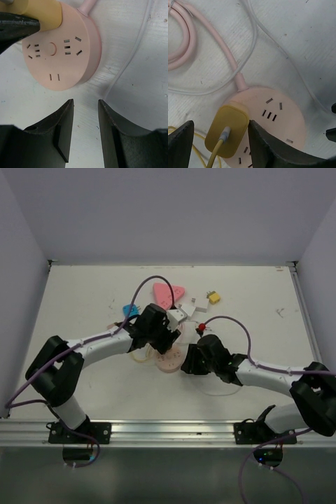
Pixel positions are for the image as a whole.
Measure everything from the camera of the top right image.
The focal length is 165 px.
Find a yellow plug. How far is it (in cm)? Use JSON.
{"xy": [228, 128], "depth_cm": 13.4}
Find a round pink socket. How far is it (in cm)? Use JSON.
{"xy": [278, 119], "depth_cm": 17.6}
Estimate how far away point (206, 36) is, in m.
0.196
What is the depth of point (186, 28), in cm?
19.0
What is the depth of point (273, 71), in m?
0.199
